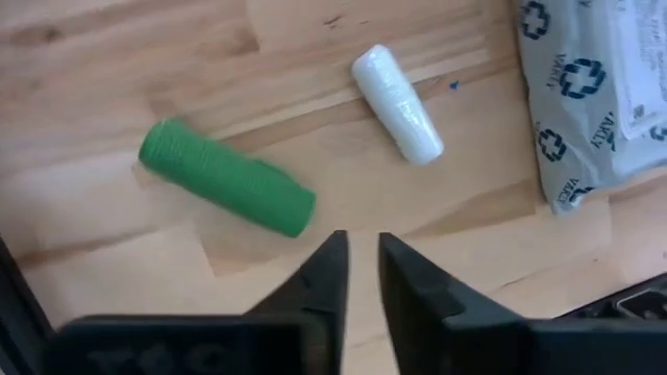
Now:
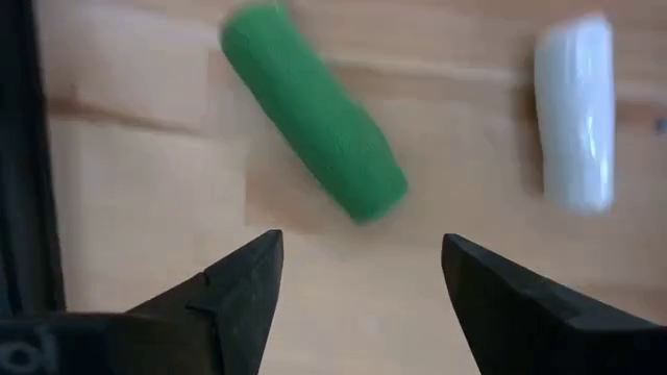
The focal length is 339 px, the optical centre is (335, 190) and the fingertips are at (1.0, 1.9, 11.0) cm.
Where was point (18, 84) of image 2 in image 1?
out of view
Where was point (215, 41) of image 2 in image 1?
[135, 158]
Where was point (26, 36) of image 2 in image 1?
out of view
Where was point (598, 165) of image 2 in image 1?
[424, 128]
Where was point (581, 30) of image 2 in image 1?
[371, 57]
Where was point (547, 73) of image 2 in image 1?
[367, 87]
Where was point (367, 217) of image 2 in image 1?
[299, 230]
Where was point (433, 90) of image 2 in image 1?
[301, 123]
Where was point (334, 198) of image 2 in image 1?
[270, 228]
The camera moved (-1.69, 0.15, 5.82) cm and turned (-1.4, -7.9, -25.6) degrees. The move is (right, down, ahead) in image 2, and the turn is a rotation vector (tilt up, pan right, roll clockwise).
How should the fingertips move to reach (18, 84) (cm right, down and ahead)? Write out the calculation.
Same point in image 1: out of view, so can't triangulate
Depth by eye ≈ 16.2 cm
Right of the camera ≈ -15.4 cm
Down from the camera ≈ -5.1 cm
Offset = (right, down, depth) - fingertips = (-15.4, -5.1, 16.2) - (1.0, 1.9, 11.0) = (-16.4, -7.0, 5.2) cm
If I closed now, would that point be between the fingertips? no
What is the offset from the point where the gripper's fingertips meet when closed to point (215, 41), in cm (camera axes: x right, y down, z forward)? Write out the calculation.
Same point in image 1: (135, 158)
Lens distortion: small
Corrected for the turn = (135, 158) rotated by (1.4, 7.9, 25.6) degrees = (224, 83)
Disparity in y = 83 - 41 = 42 px
Pixels from centre = 83 - 190 = -107 px
Depth = (focal length * move down - pixels from centre * move ahead) / disparity = (339 * 0.15 - (-107) * 5.82) / 42 = (50.85 - (-622.74)) / 42 = 673.59 / 42 = 16.0 cm
Right of the camera ≈ -5.8 cm
Down from the camera ≈ -7.1 cm
Offset = (right, down, depth) - fingertips = (-5.8, -7.1, 16.0) - (1.0, 1.9, 11.0) = (-6.8, -9.0, 5.0) cm
If I closed now, would that point be between the fingertips? no
